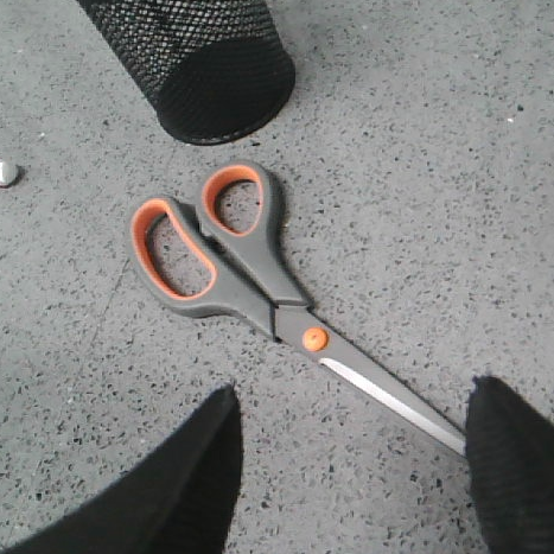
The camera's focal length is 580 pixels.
The Euclidean distance from the gripper fingertips to the scissors is 14.9 cm.
